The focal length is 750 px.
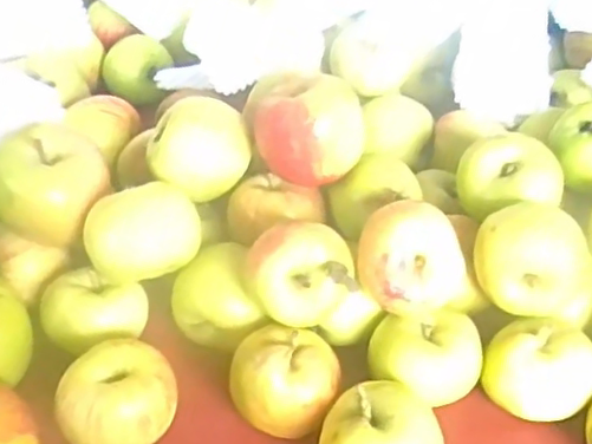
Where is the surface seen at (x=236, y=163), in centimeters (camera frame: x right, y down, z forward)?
(-3.8, -3.8, 48.3)

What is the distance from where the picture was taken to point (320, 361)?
40.6 centimetres

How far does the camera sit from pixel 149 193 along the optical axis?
1.408 feet

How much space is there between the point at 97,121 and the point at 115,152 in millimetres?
26

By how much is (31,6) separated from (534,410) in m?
0.51

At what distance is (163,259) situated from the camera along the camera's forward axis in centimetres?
44.2

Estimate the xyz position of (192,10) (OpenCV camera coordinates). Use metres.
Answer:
(-0.095, -0.193, 0.686)

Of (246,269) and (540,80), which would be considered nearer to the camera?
(246,269)

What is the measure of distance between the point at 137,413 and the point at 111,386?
0.065ft

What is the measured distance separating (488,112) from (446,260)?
195mm

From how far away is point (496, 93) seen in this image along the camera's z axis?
570 mm

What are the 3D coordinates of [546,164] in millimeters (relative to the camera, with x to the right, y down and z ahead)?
(156, -36, 464)

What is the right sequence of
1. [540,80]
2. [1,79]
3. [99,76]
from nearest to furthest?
[1,79] < [540,80] < [99,76]

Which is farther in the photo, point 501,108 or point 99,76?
point 99,76

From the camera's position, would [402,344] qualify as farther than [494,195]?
No

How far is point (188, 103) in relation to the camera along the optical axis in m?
0.47

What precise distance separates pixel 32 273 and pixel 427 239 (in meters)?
0.24

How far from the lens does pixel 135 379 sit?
401 mm

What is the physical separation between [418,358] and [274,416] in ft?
0.27

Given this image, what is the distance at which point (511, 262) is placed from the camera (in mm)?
415

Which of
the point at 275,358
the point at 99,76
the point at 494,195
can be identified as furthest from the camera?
the point at 99,76

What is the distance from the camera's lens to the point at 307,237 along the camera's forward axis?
40.5 cm

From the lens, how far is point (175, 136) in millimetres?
464
